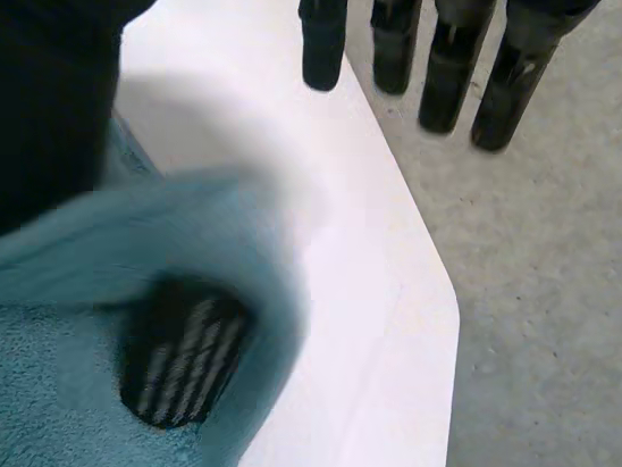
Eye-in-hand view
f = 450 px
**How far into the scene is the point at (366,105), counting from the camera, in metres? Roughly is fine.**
roughly 0.50 m

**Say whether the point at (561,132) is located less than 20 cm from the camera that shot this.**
no

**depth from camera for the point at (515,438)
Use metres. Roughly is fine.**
roughly 0.61 m

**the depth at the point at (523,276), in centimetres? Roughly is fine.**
roughly 53 cm

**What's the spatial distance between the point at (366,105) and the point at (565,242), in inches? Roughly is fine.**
roughly 11 in

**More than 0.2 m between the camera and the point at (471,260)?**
yes

